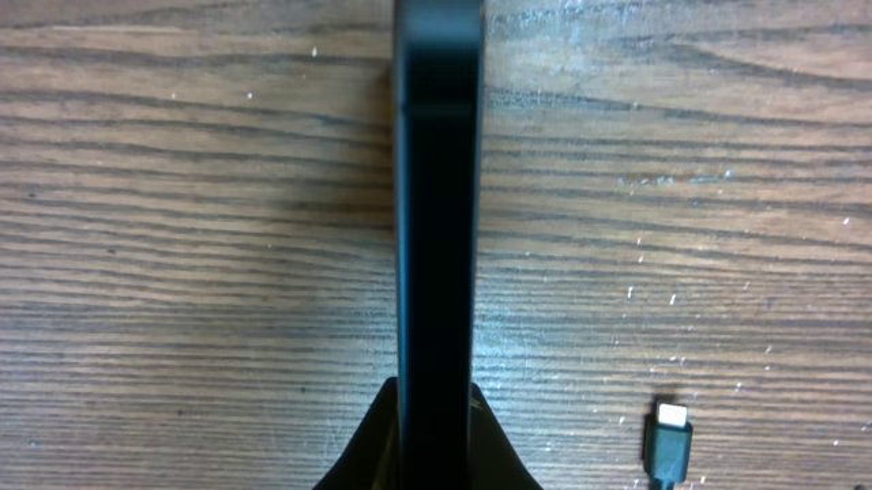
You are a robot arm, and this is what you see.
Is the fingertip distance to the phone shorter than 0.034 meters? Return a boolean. False
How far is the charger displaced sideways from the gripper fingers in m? Right by 0.071 meters.
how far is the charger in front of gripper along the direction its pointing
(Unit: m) Around 0.023 meters.
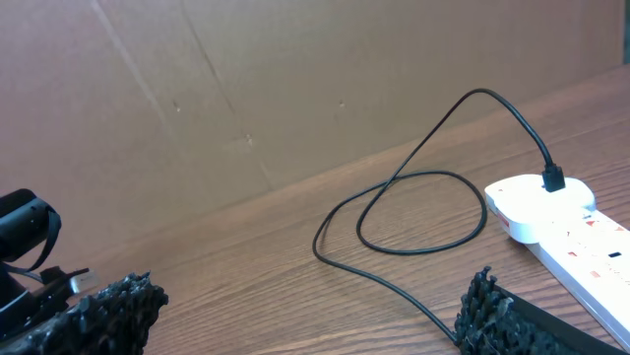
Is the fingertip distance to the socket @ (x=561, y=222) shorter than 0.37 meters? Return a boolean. True
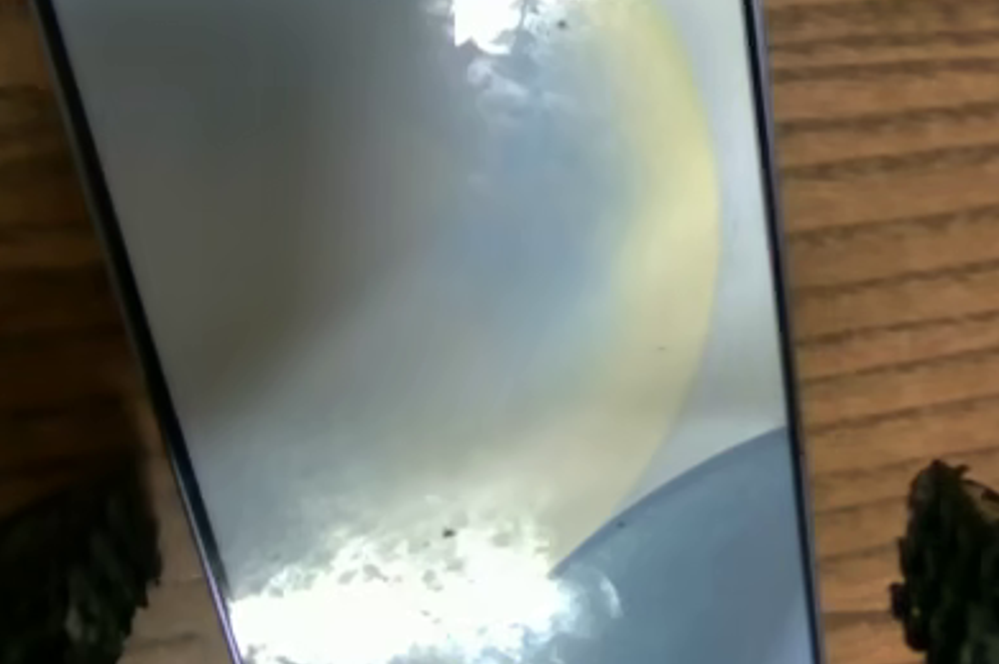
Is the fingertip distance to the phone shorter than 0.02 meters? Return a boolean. False
